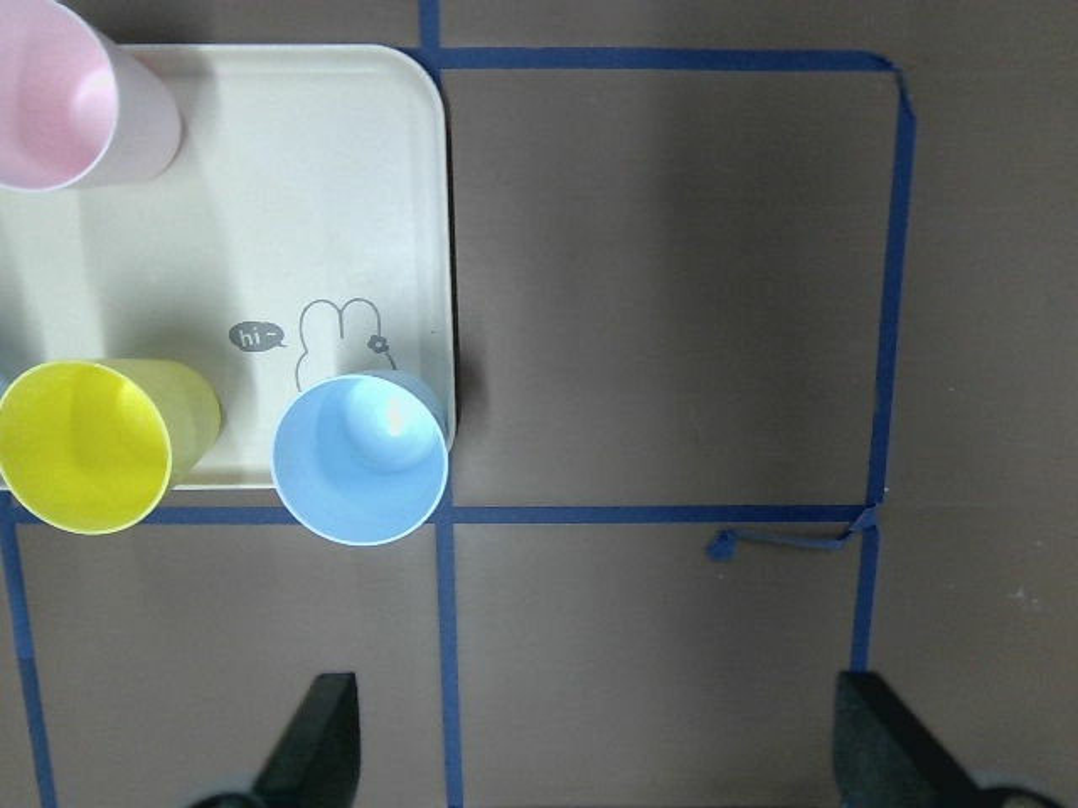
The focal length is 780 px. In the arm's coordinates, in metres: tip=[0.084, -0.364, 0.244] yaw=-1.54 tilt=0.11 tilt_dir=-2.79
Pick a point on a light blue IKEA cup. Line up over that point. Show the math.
Light blue IKEA cup: at (361, 455)
Where the gripper would land: (550, 416)
Gap right in the picture ~ -0.097 m
Gap up in the picture ~ -0.016 m
Picture right, in the arm's axes = (cos(yaw), sin(yaw)) = (cos(-1.54), sin(-1.54)) = (0.031, -1.000)
Picture up, in the arm's axes = (-sin(yaw), cos(yaw)) = (1.000, 0.031)
Move = gap right * picture right + gap up * picture up = -0.097 * (0.031, -1.000) + (-0.016) * (1.000, 0.031) = (-0.019, 0.097) m
Target = tip + move = (0.084, -0.364) + (-0.019, 0.097) = (0.065, -0.267) m
Distance to move = sqrt((-0.019)**2 + 0.097**2) = 0.099 m
Lined up already (within 0.02 m)? 0.099 >= 0.02, so no
